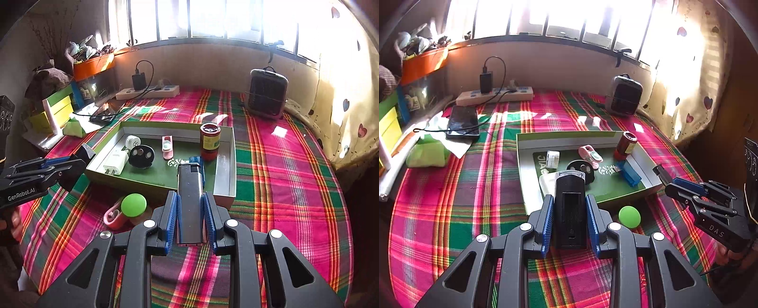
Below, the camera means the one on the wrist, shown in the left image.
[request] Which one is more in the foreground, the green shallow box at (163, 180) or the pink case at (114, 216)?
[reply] The pink case is closer.
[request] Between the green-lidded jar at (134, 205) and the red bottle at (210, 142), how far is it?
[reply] ~13.9 cm
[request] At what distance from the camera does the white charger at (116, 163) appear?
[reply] The depth is 21.9 cm.
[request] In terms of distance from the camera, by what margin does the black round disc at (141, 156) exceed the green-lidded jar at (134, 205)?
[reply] 7.7 cm farther.
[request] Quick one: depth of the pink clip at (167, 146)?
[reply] Maybe 24.3 cm.
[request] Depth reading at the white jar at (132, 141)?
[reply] It's 25.6 cm away.
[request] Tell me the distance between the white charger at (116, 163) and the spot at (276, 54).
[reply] ~60.5 cm
